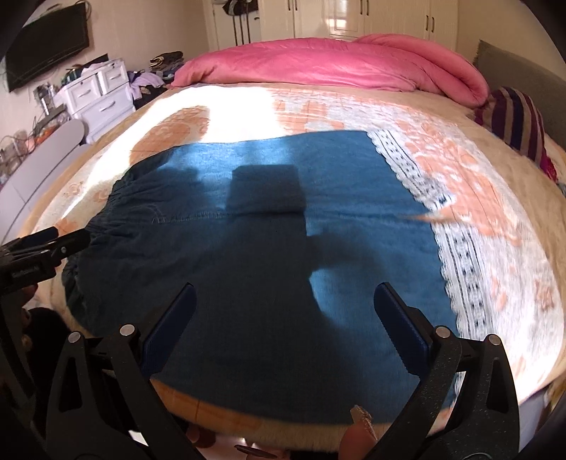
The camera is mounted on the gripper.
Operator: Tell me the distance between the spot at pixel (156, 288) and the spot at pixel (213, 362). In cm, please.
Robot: About 9.1 centimeters
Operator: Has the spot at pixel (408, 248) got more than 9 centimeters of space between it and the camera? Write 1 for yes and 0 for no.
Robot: 1
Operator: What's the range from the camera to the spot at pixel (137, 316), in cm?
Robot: About 15.5 centimeters
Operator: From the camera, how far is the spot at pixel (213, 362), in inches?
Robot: About 5.4 inches
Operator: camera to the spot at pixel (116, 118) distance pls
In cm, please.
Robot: About 109.1 centimeters
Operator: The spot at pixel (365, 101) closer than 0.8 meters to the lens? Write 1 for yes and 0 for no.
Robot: 1
